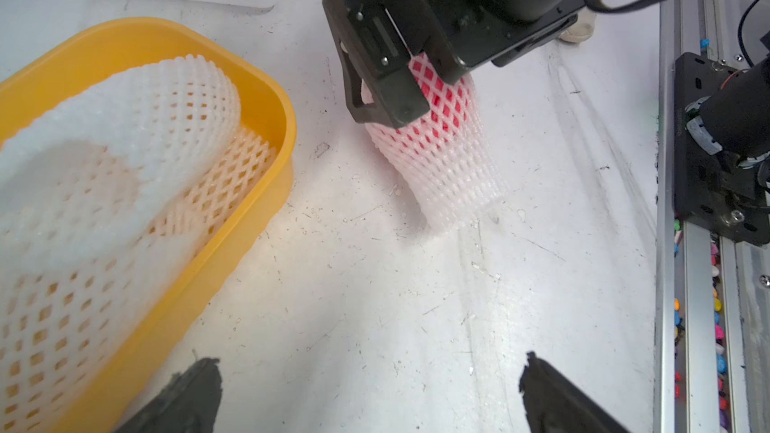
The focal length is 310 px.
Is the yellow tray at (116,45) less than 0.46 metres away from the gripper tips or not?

yes

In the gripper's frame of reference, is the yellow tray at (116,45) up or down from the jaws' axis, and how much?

up: 0.084 metres

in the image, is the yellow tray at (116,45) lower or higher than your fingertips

higher

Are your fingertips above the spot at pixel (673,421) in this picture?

yes

